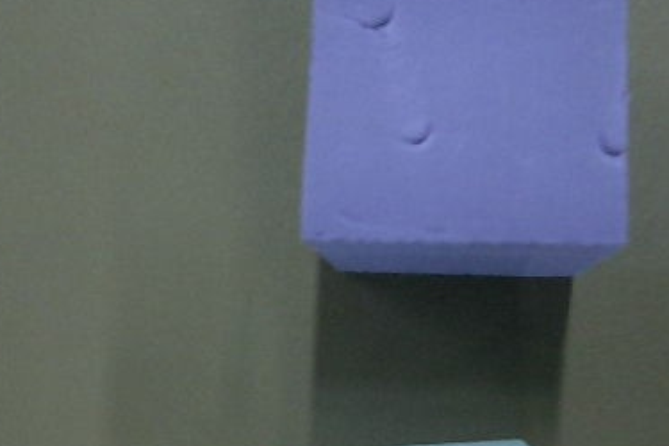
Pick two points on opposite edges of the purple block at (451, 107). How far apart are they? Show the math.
True size ~ 6.0 cm
Endpoints: (309, 107), (627, 107)
Size in pixels = 627 - 309 = 318 px
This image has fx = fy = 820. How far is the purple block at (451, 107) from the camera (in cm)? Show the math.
Distance = focal length * true size / size in pixels = 820 * 6.0 / 318 = 15.5 cm
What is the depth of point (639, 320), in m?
0.210
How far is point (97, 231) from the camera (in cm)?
22.2
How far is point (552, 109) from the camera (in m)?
0.155
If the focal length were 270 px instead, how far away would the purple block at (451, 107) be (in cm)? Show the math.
Distance = focal length * true size / size in pixels = 270 * 6.0 / 318 = 5.1 cm
